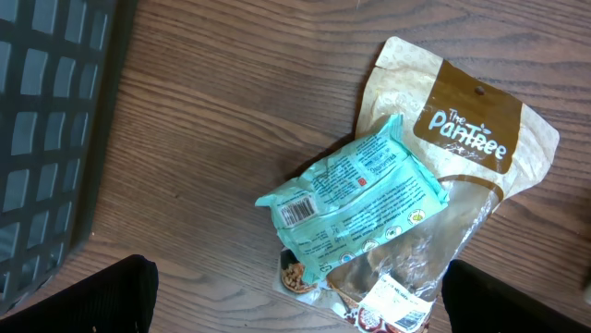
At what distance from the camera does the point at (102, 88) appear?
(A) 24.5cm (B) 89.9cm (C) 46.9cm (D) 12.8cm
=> (A)
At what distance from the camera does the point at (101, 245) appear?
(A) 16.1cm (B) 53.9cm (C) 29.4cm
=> (C)
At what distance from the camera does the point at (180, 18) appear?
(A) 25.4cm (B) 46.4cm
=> (A)
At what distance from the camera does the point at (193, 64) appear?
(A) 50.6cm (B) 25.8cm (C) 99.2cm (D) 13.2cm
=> (B)
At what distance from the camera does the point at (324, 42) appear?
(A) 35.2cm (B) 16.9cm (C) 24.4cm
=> (C)
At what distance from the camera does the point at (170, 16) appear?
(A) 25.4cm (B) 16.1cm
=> (A)
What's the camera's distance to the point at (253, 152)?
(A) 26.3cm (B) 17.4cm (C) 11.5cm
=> (A)
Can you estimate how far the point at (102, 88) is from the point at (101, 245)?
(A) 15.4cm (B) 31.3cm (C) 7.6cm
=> (A)
